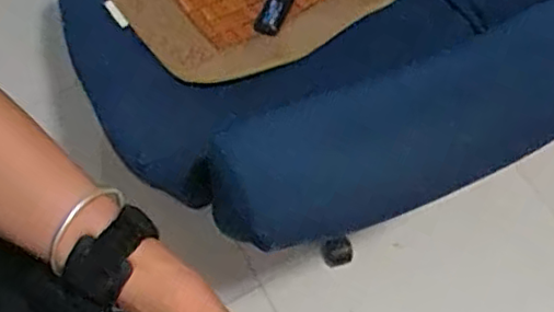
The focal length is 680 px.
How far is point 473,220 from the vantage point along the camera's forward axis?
4.374 ft

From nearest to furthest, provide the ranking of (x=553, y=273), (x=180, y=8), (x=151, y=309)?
(x=151, y=309) → (x=180, y=8) → (x=553, y=273)

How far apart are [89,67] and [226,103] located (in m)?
0.23

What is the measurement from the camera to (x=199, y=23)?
0.96 meters

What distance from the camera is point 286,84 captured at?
2.905ft

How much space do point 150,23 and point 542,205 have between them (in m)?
0.85

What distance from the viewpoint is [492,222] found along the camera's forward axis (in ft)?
4.37

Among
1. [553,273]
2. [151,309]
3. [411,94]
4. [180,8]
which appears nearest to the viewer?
[151,309]

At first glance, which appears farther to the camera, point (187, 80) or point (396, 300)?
point (396, 300)

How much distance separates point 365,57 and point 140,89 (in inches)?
12.04

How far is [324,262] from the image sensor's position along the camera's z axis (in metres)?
1.32

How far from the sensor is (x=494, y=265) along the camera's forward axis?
1.30 metres

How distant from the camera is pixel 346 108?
851 mm

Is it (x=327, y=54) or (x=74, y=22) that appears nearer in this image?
(x=327, y=54)

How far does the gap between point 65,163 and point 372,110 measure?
0.51 meters

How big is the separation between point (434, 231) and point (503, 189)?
0.17 meters

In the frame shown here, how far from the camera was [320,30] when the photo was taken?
3.019ft

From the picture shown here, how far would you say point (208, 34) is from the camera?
0.94m

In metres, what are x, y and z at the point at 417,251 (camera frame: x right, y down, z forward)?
(0.277, 0.187, 1.334)

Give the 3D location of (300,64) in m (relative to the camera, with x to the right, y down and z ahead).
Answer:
(0.031, -0.120, 0.892)

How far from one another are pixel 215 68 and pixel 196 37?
6.5cm

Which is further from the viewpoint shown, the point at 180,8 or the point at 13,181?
the point at 180,8

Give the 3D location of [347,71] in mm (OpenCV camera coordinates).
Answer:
(90, -108, 872)
